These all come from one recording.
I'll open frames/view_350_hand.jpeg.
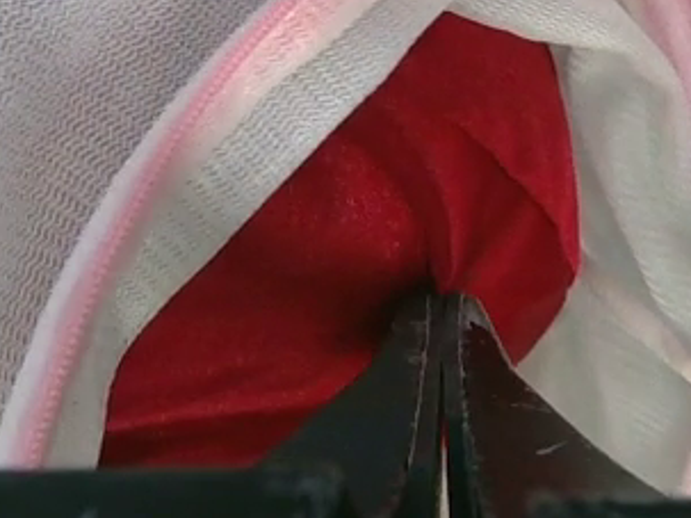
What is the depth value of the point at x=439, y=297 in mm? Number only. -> 141
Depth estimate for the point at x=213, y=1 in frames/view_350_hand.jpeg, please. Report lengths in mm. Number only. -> 131
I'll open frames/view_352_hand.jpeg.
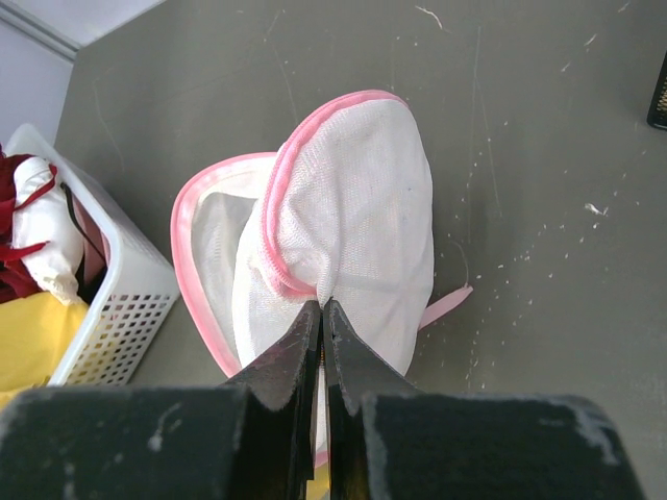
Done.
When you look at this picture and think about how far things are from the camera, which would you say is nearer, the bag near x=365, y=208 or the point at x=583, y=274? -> bag near x=365, y=208
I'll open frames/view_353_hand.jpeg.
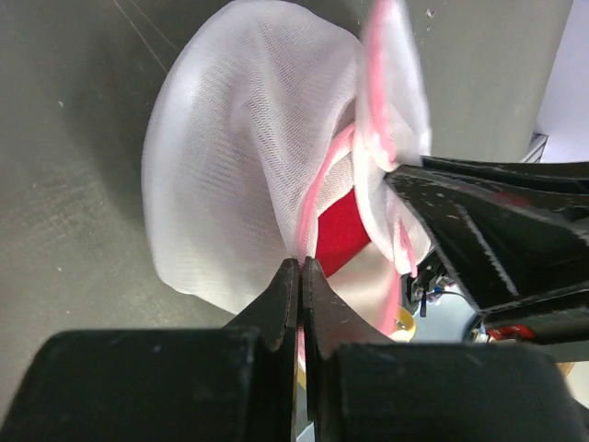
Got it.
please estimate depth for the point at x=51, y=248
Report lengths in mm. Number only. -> 171
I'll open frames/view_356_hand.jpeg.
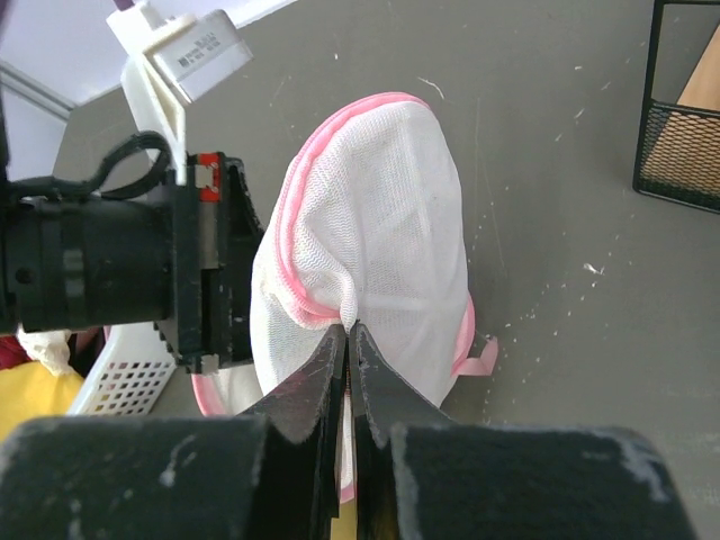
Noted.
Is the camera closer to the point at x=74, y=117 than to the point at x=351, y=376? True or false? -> false
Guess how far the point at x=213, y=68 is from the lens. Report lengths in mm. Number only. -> 185
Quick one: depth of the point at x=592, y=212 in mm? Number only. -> 303
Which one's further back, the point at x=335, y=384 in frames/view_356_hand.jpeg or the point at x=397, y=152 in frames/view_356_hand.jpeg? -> point at x=397, y=152 in frames/view_356_hand.jpeg
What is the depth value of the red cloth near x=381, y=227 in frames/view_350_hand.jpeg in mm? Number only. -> 138
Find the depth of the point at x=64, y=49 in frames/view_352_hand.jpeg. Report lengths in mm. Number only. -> 756
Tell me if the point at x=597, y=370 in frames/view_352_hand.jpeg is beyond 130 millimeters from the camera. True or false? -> true
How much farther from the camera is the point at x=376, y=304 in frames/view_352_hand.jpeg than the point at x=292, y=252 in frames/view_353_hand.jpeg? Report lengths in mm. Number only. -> 39
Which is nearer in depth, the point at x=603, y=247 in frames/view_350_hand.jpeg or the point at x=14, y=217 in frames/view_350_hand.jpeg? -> point at x=14, y=217 in frames/view_350_hand.jpeg
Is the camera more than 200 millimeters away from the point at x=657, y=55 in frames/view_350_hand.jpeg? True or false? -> false
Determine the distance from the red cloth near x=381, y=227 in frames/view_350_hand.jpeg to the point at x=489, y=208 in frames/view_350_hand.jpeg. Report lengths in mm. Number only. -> 19
